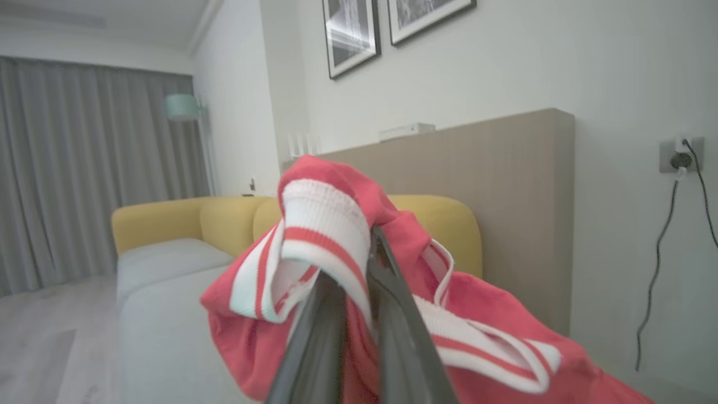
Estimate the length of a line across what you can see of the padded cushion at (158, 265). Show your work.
True size ≈ 56.5 cm
Opposite edges: (117, 283), (209, 245)
Size in pixels = √((209 - 117)² + (283 - 245)²) = 100 px
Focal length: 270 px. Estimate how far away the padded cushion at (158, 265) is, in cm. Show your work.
Distance from the camera = focal length · true size / size in pixels = 270 · 56.5 / 100 = 152.6 cm
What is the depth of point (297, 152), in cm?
185.5
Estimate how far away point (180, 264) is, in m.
1.507
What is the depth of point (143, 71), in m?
2.849
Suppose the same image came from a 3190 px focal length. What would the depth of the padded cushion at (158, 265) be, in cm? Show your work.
Distance from the camera = focal length · true size / size in pixels = 3190 · 56.5 / 100 = 1802.3 cm
